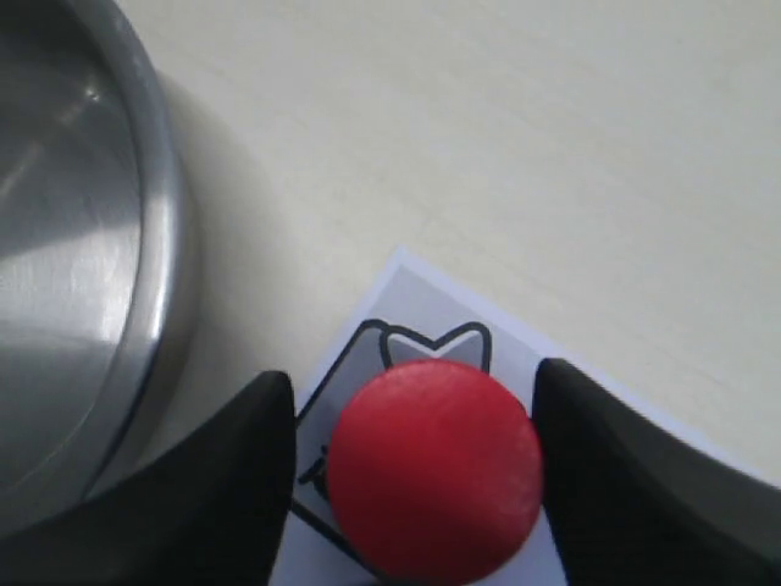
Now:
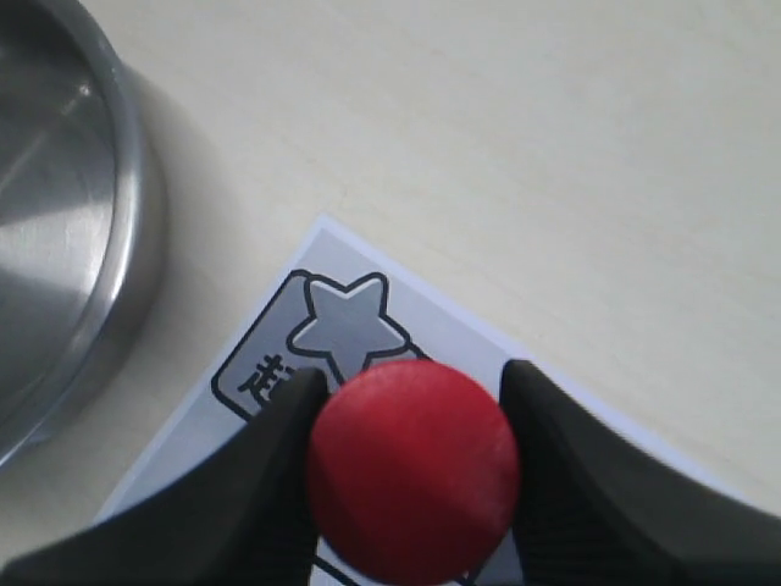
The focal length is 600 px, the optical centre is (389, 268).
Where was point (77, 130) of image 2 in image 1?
[84, 143]
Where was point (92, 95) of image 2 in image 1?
[102, 100]
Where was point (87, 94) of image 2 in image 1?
[96, 99]
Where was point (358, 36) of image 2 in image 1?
[435, 22]
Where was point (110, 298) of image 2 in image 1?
[137, 377]
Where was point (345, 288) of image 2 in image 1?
[434, 344]
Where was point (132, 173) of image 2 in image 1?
[164, 195]
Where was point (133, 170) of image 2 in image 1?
[166, 191]
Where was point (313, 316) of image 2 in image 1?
hidden
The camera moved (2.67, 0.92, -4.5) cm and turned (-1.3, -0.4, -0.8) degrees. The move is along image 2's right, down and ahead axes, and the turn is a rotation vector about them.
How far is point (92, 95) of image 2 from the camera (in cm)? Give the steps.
In image 1: (102, 100)
Lens distortion: small
Corrected for the turn = (102, 100) rotated by (1.3, 0.4, 0.8) degrees = (108, 82)
Disparity in x = 108 − 92 = 16 px
Pixels from centre = 108 − 389 = -281 px
Depth = (focal length × move right − pixels from centre × move ahead) ÷ disparity = (600 × 2.67 − (-281) × (-4.5)) ÷ 16 = (1602 − 1264.5) ÷ 16 = 337.5 ÷ 16 = 21.1 cm
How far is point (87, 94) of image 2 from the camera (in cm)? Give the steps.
In image 1: (96, 99)
Lens distortion: small
Corrected for the turn = (96, 99) rotated by (1.3, 0.4, 0.8) degrees = (102, 81)
Disparity in x = 102 − 87 = 15 px
Pixels from centre = 102 − 389 = -287 px
Depth = (focal length × move right − pixels from centre × move ahead) ÷ disparity = (600 × 2.67 − (-287) × (-4.5)) ÷ 15 = (1602 − 1291.5) ÷ 15 = 310.5 ÷ 15 = 20.7 cm
